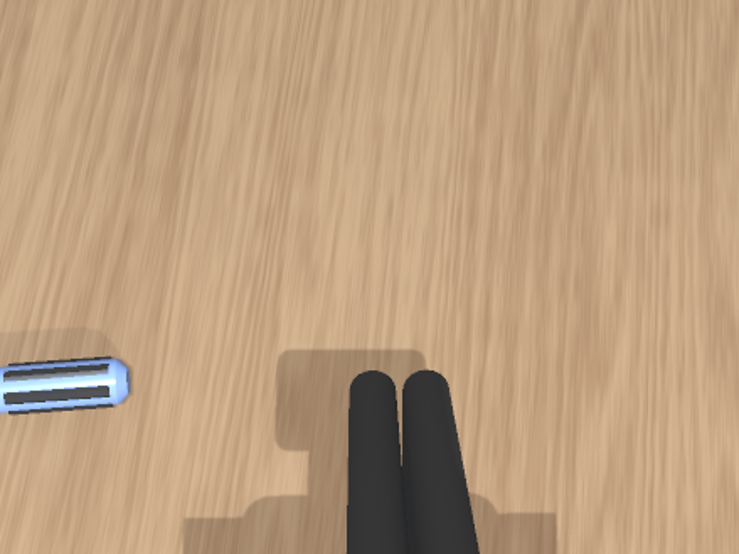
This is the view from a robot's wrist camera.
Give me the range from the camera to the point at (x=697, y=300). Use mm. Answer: 369
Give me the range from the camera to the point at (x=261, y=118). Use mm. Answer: 380
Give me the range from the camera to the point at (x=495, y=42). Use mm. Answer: 395
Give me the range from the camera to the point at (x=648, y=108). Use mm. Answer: 391
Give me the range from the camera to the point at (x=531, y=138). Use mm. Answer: 384
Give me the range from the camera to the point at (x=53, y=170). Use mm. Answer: 369
